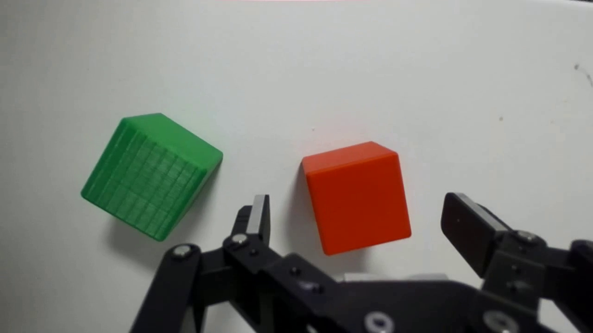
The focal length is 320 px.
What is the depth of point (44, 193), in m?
0.214
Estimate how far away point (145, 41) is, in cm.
19.6
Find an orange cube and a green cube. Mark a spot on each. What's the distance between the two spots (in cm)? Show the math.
Orange cube: pixel (362, 206), depth: about 16.7 cm
Green cube: pixel (151, 178), depth: about 16.1 cm
Difference across the image: about 10.9 cm
Depth difference = 16.7 - 16.1 = 0.6 cm
Distance = sqrt(difference across the image^2 + depth difference^2) = sqrt(10.9^2 + 0.6^2) = 10.9 cm
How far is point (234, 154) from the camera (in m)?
0.211
